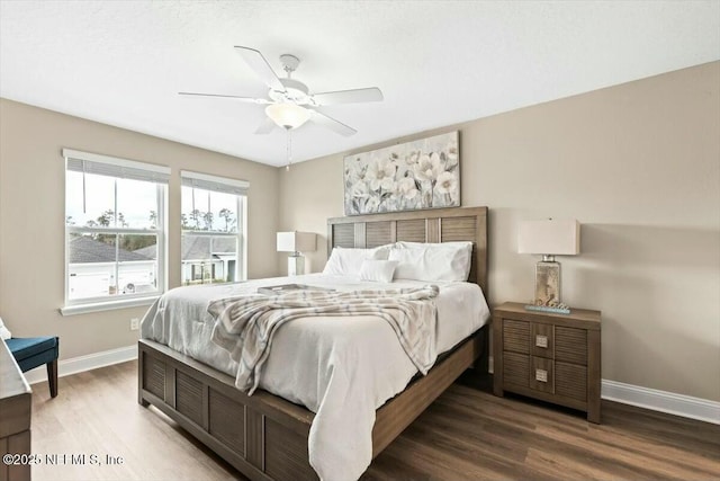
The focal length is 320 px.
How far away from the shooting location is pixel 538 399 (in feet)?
8.25

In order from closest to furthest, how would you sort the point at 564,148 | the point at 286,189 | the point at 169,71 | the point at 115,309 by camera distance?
the point at 169,71 → the point at 564,148 → the point at 115,309 → the point at 286,189

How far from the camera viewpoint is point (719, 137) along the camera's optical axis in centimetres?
225

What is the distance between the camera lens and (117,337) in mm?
3457

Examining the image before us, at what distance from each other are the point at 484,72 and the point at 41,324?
4449 millimetres

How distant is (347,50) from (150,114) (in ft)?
7.22

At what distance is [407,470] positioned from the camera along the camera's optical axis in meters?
1.78

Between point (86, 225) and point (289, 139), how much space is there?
232 cm

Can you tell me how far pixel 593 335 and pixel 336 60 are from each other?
2.62 m

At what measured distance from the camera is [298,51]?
2145 millimetres

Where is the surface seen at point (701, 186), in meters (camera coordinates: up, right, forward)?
(0.39, 2.44, 2.31)

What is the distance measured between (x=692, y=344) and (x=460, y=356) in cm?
163

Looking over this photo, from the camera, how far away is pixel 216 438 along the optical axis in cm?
185

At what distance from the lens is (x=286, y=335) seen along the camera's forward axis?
1.60 metres

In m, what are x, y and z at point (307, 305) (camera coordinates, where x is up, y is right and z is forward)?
(-0.37, -0.30, 1.86)

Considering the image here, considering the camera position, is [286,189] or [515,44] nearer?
[515,44]

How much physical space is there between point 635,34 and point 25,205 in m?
4.91

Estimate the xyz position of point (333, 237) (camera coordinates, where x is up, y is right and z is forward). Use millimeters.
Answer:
(47, -364, 4457)

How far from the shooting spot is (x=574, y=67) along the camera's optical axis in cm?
234

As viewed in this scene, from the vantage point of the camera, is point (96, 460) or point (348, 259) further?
point (348, 259)

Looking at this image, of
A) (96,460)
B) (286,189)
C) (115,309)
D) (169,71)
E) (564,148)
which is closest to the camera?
(96,460)

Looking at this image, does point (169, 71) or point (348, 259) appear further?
point (348, 259)

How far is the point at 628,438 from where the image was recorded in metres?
2.05
